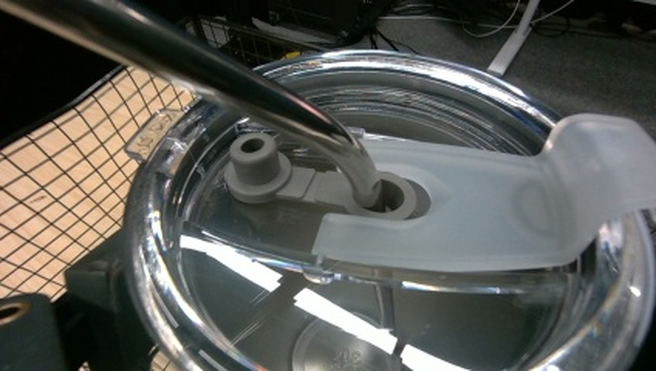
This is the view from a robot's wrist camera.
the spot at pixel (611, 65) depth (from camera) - 1.3 m
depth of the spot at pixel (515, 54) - 1.4 m
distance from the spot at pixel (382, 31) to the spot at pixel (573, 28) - 0.9 m
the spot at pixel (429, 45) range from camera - 1.4 m
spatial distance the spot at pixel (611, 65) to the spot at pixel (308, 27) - 1.2 m
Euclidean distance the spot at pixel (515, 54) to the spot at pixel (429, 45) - 0.4 m
